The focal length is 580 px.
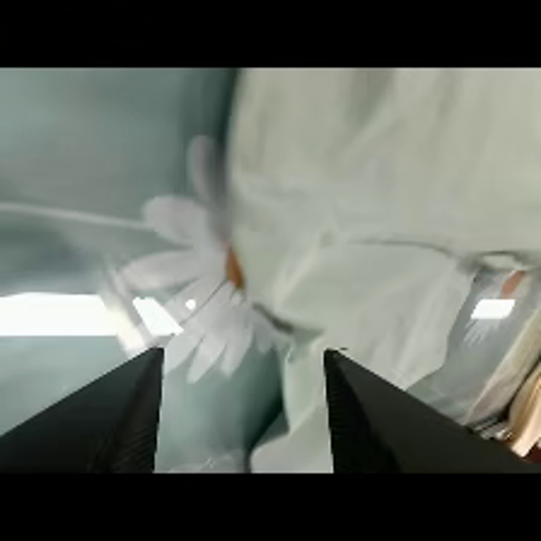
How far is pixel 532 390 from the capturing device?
2.242 feet

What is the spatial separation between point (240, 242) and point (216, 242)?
0.036ft

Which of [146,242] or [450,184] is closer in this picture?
[146,242]

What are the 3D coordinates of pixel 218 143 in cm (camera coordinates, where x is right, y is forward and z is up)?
(-1.1, 18.5, 4.3)

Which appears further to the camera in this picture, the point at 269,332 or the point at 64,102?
the point at 269,332

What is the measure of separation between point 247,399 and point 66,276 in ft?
0.450

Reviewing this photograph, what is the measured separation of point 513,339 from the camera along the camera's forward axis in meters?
0.557

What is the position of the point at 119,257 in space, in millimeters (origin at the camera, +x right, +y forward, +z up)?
(-41, 181, 7)

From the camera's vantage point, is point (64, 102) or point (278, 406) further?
point (278, 406)

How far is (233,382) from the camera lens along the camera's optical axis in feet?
0.874

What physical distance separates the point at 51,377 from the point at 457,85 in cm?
21.0

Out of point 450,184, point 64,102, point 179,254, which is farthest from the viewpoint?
point 450,184

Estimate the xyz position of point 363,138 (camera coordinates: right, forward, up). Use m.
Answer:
(0.045, 0.234, 0.057)

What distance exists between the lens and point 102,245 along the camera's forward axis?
174 mm

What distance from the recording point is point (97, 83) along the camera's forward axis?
147 mm

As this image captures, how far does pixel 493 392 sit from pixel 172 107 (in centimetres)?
56.0

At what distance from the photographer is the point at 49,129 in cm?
14.5

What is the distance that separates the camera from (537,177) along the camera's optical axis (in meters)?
0.378

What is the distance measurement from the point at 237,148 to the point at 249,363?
0.112 m

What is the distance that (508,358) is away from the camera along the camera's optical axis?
0.583m

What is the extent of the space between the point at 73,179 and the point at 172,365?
0.096m

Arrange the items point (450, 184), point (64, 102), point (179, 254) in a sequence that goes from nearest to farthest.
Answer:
point (64, 102) → point (179, 254) → point (450, 184)

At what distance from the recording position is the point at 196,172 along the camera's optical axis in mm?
185
